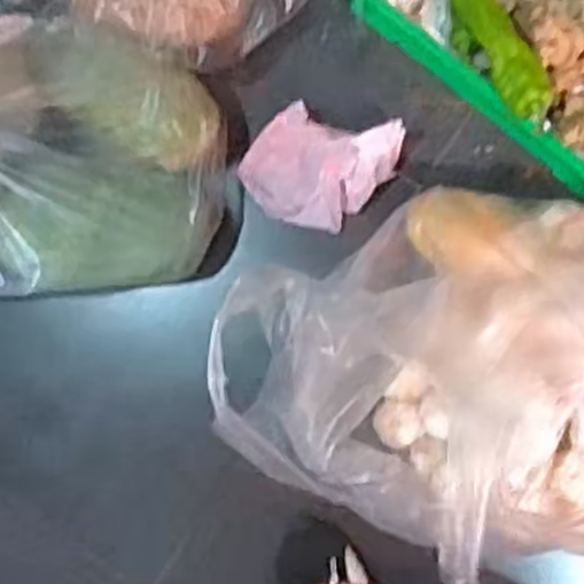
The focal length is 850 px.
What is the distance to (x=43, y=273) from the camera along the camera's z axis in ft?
3.142

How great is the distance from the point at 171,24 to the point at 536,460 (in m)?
0.627

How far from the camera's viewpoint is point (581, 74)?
0.976m

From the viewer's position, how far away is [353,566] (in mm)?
1042

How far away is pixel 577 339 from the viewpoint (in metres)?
0.920

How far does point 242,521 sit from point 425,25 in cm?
65.1

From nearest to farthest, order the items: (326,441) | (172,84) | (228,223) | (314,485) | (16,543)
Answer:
(326,441) < (314,485) < (172,84) < (228,223) < (16,543)

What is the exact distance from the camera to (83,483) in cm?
115.4

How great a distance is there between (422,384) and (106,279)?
15.45 inches

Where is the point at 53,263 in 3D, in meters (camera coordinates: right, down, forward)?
(-0.261, -0.033, 0.959)

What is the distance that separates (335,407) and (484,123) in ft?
1.486

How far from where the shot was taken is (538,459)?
0.961m

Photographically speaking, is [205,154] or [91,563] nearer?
[205,154]

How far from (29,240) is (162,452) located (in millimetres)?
337

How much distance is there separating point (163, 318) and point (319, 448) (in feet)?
1.236

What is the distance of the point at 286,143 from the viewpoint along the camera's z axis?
103.9 centimetres

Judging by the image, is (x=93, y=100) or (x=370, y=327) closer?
(x=370, y=327)

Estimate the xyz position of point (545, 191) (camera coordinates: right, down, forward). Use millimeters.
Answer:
(326, -129, 1073)

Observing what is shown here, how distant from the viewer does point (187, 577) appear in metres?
1.127

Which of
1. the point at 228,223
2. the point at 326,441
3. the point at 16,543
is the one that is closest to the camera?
the point at 326,441

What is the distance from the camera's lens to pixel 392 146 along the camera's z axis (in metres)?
0.997

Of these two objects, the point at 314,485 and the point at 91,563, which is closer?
the point at 314,485

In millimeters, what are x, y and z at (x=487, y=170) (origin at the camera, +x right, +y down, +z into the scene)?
(252, -157, 1083)
